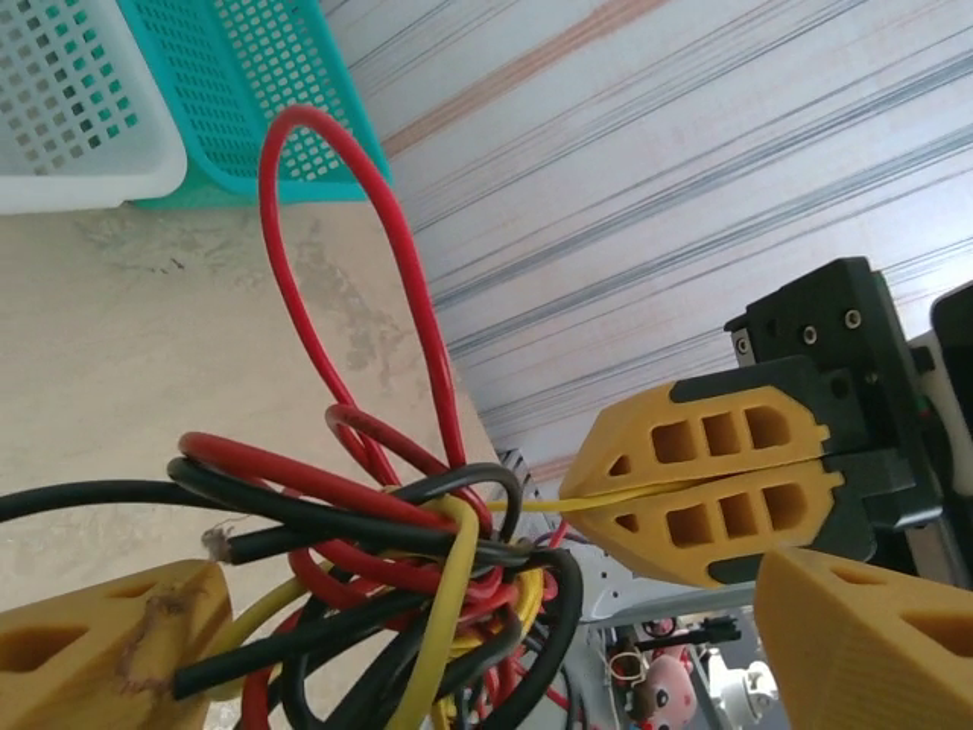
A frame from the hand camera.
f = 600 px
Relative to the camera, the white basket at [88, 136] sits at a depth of 353 mm.
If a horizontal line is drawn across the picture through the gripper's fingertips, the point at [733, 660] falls below it.
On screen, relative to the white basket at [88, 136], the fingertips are lower.
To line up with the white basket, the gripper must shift left.
